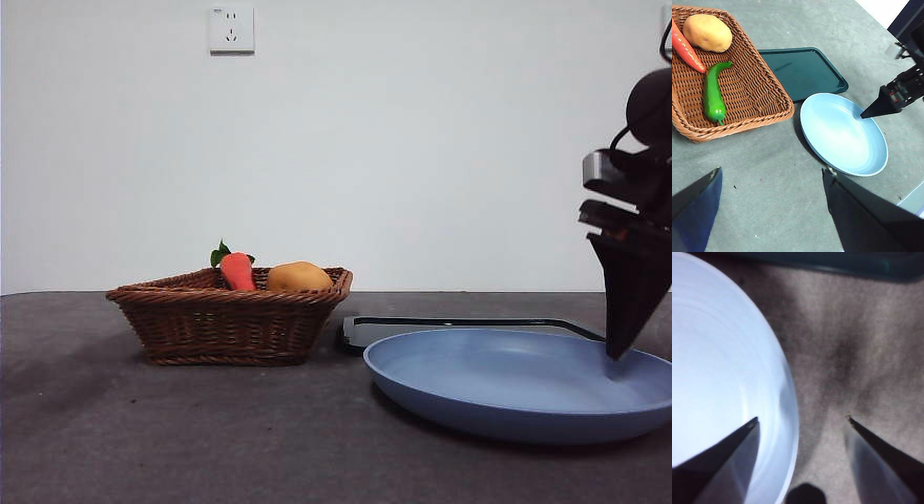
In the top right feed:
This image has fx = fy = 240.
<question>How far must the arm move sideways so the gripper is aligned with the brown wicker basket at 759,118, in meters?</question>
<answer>Left by 0.020 meters.</answer>
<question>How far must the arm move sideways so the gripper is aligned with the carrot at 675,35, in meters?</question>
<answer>Left by 0.165 meters.</answer>
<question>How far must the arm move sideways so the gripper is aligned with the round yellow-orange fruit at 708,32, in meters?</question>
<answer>Left by 0.118 meters.</answer>
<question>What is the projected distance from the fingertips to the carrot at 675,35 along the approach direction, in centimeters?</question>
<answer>Approx. 31.6 centimeters.</answer>
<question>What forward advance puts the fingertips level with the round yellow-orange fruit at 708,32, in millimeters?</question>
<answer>Approx. 350 millimeters.</answer>
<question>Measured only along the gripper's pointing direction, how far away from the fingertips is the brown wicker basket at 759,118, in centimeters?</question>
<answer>Approx. 21.8 centimeters.</answer>
